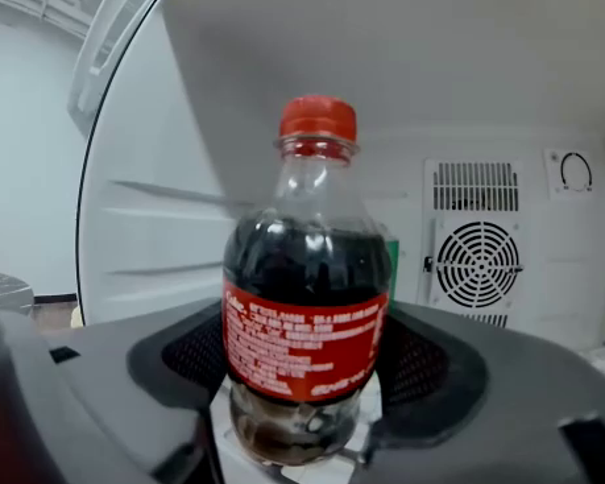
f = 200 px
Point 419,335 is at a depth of 5.5 centimetres.
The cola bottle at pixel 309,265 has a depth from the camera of 5.3 centimetres.
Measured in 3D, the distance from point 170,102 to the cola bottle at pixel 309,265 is 10.4 centimetres.
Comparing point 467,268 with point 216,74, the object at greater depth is point 467,268.
